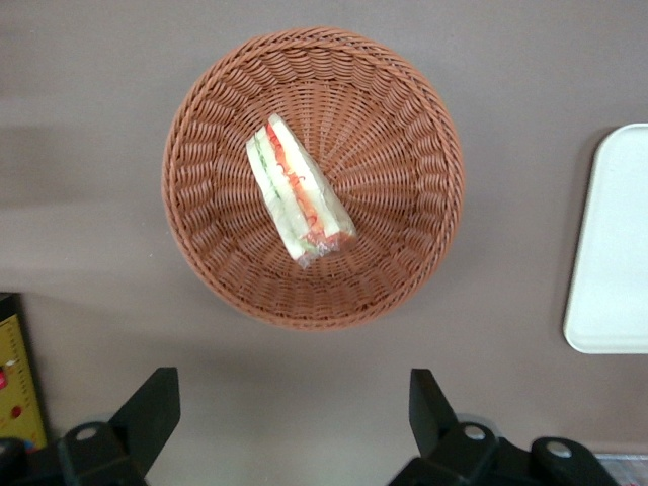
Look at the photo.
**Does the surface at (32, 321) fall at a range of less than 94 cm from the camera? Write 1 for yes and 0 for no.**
1

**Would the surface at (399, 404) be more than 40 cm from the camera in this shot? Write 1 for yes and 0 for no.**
1

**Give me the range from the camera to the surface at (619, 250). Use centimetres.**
Estimated at 44.3 cm.

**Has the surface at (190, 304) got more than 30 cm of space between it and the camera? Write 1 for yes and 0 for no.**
1

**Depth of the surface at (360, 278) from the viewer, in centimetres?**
That's 44.0 cm.

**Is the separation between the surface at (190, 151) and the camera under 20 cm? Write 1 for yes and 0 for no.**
0

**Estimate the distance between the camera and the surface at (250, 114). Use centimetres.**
39.8 cm or so.

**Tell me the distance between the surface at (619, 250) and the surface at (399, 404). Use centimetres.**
approx 31.9 cm

